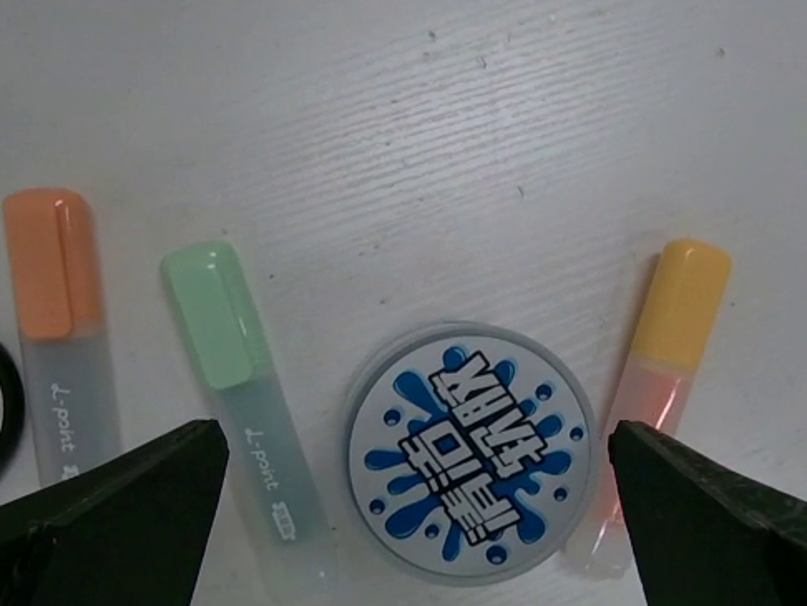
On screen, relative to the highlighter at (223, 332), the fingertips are lower.
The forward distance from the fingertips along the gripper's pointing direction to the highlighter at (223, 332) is 51 millimeters.
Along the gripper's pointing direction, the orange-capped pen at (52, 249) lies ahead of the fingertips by 66 millimeters.
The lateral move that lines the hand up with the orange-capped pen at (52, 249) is 110 millimeters left.
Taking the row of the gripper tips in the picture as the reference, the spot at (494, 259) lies above it.
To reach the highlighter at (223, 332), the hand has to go left.
